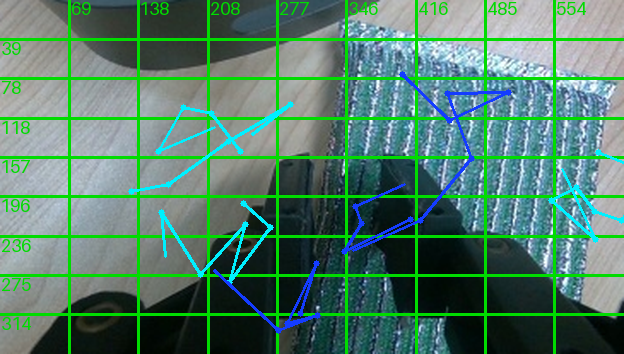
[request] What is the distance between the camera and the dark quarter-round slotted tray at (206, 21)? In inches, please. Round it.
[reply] about 4 inches
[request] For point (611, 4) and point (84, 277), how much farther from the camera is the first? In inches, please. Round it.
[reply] about 1 inch
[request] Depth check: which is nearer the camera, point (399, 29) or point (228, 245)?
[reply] point (228, 245)
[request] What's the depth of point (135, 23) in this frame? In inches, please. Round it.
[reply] about 4 inches
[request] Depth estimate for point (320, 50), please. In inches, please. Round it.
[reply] about 5 inches
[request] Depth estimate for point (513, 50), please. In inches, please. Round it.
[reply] about 5 inches
